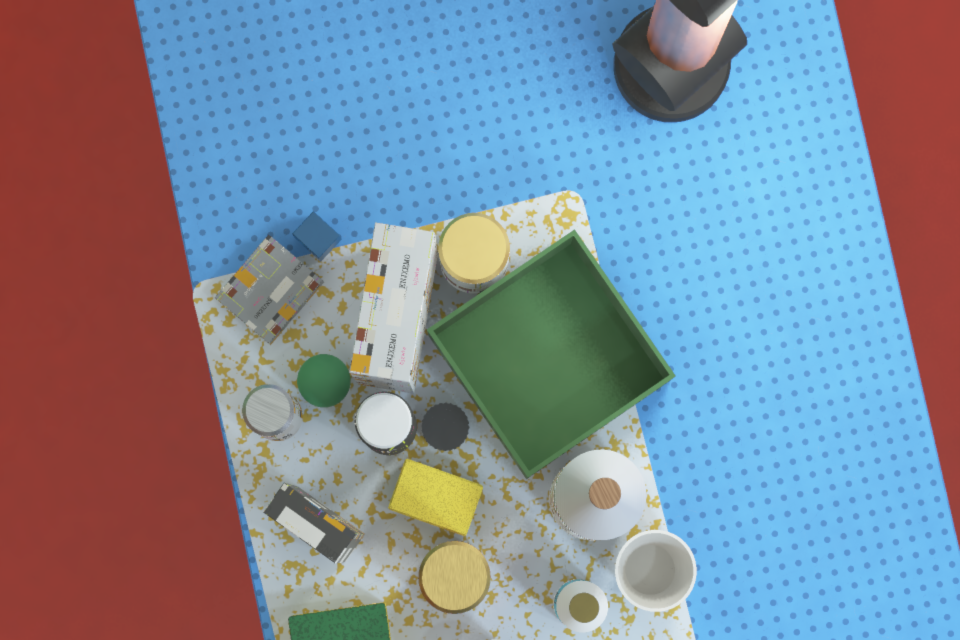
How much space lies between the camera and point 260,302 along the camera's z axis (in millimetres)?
2664

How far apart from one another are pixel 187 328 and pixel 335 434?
3.243ft

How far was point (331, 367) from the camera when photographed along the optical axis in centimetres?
263.0

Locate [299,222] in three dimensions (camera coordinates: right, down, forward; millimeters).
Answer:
(-194, -105, 2697)

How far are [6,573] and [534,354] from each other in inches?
47.80

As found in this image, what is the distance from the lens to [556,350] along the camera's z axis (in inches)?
105.57

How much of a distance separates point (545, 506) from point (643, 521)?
105 mm

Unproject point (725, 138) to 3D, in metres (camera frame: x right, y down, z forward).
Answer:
(0.265, -0.196, 2.706)

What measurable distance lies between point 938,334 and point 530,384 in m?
1.124

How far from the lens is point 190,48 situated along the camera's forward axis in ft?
8.903

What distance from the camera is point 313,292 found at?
8.771 feet

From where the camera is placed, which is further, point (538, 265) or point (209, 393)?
point (209, 393)

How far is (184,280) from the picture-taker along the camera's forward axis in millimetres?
3627

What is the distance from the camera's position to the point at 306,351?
8.806 feet

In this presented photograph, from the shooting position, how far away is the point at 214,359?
268.3cm

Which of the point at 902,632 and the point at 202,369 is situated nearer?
the point at 902,632
